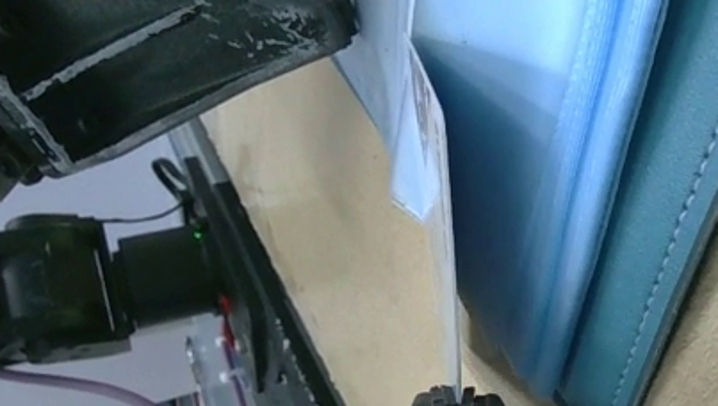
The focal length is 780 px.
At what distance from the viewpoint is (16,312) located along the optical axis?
0.475 metres

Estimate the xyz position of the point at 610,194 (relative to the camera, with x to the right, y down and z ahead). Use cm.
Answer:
(3.6, -0.1, 10.7)

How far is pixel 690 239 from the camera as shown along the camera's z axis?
9.8cm

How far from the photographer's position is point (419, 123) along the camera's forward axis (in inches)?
6.20

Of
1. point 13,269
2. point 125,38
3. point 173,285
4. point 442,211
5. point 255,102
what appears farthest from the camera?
point 173,285

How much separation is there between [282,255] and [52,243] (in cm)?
17.4

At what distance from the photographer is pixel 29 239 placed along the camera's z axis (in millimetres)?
492

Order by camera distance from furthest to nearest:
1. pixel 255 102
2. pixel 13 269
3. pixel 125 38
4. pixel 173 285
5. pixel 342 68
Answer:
pixel 173 285 → pixel 13 269 → pixel 255 102 → pixel 342 68 → pixel 125 38

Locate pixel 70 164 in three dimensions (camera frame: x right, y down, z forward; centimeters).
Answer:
(-7.3, -1.0, 21.2)

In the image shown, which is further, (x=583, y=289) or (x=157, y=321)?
(x=157, y=321)

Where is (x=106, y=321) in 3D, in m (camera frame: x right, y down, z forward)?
(-0.152, 0.073, 0.497)

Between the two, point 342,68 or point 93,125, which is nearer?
point 93,125

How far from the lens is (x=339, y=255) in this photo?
29.7 cm

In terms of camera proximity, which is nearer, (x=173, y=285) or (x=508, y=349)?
(x=508, y=349)

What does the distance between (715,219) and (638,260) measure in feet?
0.052

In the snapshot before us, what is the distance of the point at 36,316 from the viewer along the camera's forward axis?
47.6 centimetres

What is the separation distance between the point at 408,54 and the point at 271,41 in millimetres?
51

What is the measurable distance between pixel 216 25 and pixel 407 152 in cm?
6.4

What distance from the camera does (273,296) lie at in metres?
0.437

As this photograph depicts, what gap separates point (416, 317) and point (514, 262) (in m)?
0.092

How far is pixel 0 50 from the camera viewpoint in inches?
7.84

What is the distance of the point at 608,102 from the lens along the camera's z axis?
0.100 meters
